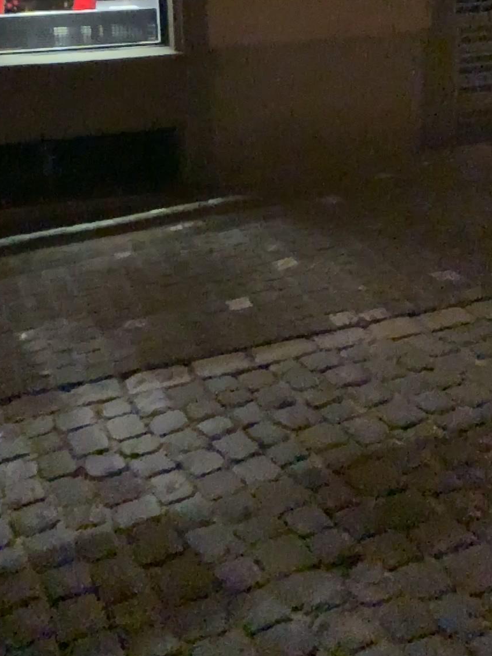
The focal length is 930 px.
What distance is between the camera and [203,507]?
8.41 feet

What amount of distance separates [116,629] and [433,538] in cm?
80

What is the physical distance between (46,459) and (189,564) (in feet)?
2.44

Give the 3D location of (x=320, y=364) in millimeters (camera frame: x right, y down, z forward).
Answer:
(264, 127, 3348)

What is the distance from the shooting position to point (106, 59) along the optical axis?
4.84 m

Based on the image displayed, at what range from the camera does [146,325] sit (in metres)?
3.74

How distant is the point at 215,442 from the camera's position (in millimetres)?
2896

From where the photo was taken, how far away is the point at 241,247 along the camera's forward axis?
4408 mm

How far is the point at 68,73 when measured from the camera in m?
4.79

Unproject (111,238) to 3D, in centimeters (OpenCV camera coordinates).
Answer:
(-68, -45, 462)

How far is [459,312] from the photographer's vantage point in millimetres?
3663

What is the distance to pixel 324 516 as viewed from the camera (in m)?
2.48

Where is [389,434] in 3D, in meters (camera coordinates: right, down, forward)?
(0.43, 0.32, 2.86)

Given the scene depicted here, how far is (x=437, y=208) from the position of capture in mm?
4631
